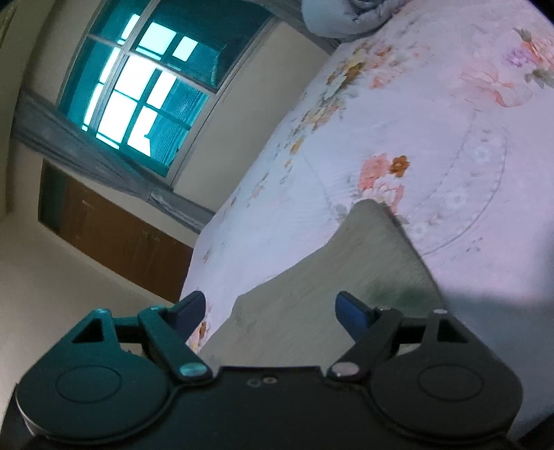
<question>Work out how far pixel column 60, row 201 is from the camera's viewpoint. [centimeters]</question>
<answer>Approximately 197.3 centimeters.</answer>
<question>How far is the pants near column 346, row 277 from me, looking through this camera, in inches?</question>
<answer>The camera is 10.6 inches from the pants near column 346, row 277.</answer>
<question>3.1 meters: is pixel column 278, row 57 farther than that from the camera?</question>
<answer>nope</answer>
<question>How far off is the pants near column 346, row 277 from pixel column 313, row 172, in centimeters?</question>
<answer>My estimate is 29.4 centimeters.</answer>
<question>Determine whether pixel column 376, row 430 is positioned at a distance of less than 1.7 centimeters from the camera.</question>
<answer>nope</answer>
